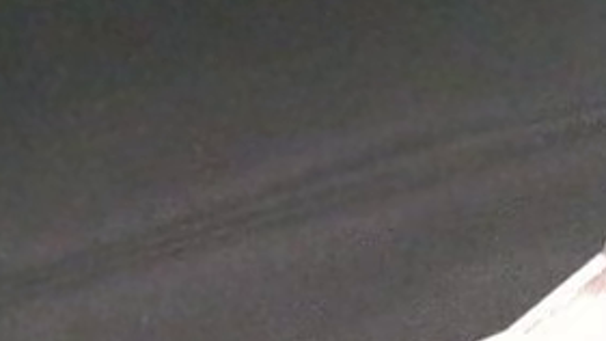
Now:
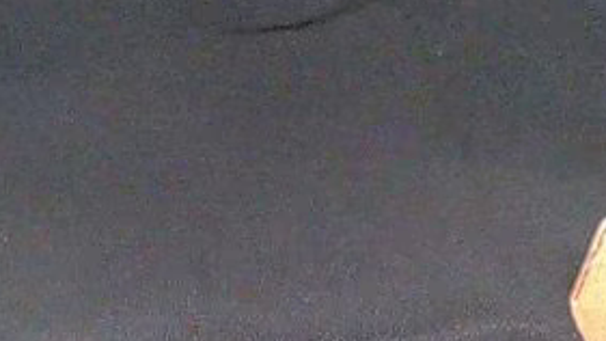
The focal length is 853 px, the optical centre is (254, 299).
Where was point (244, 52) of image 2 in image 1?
out of view
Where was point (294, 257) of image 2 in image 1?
[483, 60]
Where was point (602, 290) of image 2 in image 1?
out of view
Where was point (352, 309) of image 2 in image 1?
[547, 94]
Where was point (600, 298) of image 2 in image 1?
out of view
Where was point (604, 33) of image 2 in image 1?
out of view
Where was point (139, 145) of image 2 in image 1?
out of view
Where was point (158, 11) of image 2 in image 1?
out of view
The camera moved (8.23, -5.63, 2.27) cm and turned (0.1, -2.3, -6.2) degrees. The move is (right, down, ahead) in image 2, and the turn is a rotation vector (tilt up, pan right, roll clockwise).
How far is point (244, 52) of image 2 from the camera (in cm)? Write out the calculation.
Same point in image 1: out of view, so can't triangulate
Depth by eye ~ 29.2 cm
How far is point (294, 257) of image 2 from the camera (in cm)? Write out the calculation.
Same point in image 1: (483, 60)
Lens distortion: small
With the camera's turn undone = (483, 60) rotated by (-0.1, 2.3, 6.2) degrees = (545, 87)
Disparity in x = 545 - 294 = 251 px
Pixels from centre = 545 - 254 = 291 px
Depth = (focal length * move right - pixels from centre * move ahead) / disparity = (853 * 8.23 - 291 * 2.27) / 251 = (7020.19 - 660.57) / 251 = 6359.62 / 251 = 25.3 cm
